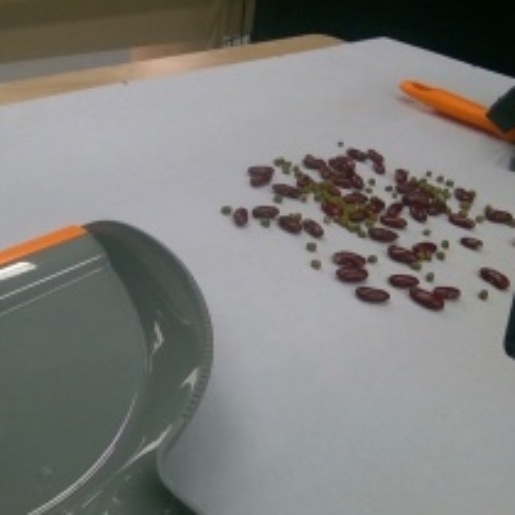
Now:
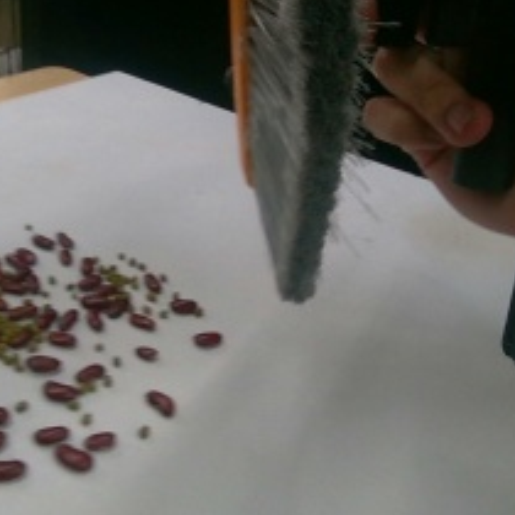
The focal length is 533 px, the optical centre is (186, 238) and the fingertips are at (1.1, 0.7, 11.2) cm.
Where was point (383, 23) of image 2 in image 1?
out of view
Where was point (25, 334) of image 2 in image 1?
[362, 213]
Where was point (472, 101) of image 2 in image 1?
out of view
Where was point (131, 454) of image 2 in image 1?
[473, 308]
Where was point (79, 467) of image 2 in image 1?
[432, 305]
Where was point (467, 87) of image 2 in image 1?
out of view
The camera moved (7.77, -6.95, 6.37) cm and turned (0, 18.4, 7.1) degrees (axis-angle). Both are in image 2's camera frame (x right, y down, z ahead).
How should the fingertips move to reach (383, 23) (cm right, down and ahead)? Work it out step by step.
In image 1: out of view, so can't triangulate
Depth by eye ~ 20.3 cm
Right of the camera = (x - centre x) * depth / focal length = (383 - 186) * 20.3 / 533 = 7.5 cm
Down from the camera = (y - centre y) * depth / focal length = (23 - 238) * 20.3 / 533 = -8.2 cm
From the fingertips = (right, down, depth) - fingertips = (7.5, -8.2, 20.3) - (1.1, 0.7, 11.2) = (6.4, -8.9, 9.1) cm
If I closed now, would that point be between the fingertips? no
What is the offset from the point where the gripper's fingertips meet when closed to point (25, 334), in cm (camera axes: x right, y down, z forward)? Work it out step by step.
In image 1: (362, 213)
Lens distortion: small
Corrected for the turn = (362, 213) rotated by (0, -18.4, -7.1) degrees = (181, 204)
Parallax in x = 181 - 25 = 156 px
Pixels from centre = 181 - 186 = -5 px
Depth = (focal length * move right - pixels from centre * move ahead) / parallax = (533 * 7.77 - (-5) * 6.37) / 156 = (4141.41 - (-31.85)) / 156 = 4173.26 / 156 = 26.8 cm
Right of the camera = (x - centre x) * depth / focal length = (25 - 186) * 26.8 / 533 = -8.1 cm
Down from the camera = (y - centre y) * depth / focal length = (334 - 238) * 26.8 / 533 = 4.8 cm
From the fingertips = (right, down, depth) - fingertips = (-8.1, 4.8, 26.8) - (1.1, 0.7, 11.2) = (-9.2, 4.1, 15.6) cm
If I closed now, would that point be between the fingertips? no
